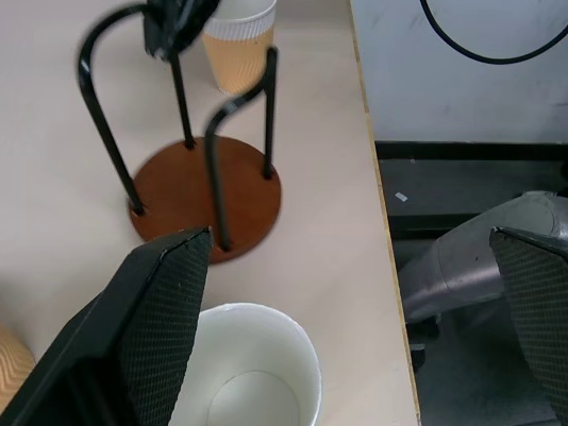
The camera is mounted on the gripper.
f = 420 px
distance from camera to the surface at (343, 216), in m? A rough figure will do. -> Maybe 0.32 m.
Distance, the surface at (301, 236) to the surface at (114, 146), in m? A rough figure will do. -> About 0.14 m, straight-line.
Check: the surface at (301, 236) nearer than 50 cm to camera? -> yes
